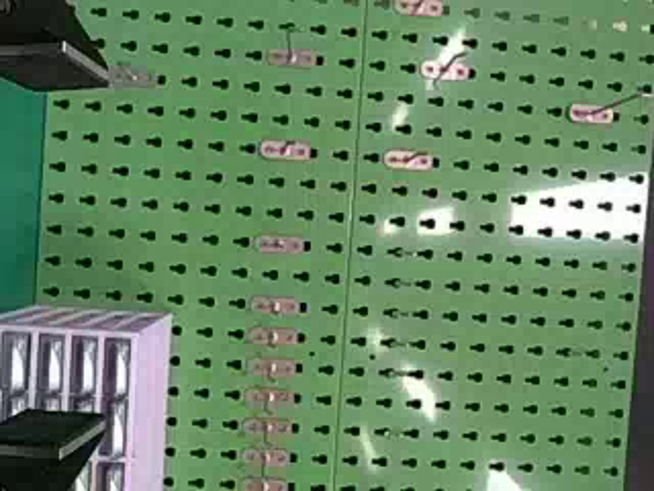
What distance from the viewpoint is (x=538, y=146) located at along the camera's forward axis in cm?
73.3

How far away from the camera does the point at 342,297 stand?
72.3 centimetres

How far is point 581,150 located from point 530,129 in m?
0.093

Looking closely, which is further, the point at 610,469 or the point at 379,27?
the point at 610,469

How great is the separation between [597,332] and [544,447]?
214 millimetres

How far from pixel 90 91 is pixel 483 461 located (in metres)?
0.886

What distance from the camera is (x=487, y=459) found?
742 mm

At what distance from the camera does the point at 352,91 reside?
716 mm

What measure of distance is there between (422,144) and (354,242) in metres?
0.194

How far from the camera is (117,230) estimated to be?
70.5 cm

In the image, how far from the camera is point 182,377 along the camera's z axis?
27.97 inches

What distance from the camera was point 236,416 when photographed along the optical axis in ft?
2.350

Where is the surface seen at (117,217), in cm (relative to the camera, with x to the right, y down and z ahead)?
(-33.7, -4.4, 70.0)

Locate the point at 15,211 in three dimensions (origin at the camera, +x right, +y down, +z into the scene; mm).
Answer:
(-459, -50, 635)

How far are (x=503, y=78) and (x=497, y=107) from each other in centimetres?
4.8

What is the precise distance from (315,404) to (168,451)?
261 millimetres

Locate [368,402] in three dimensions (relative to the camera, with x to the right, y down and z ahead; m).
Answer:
(0.069, 0.259, 0.728)

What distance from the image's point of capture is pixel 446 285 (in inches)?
29.10

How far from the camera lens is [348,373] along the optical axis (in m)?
0.726

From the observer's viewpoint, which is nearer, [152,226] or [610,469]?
[152,226]
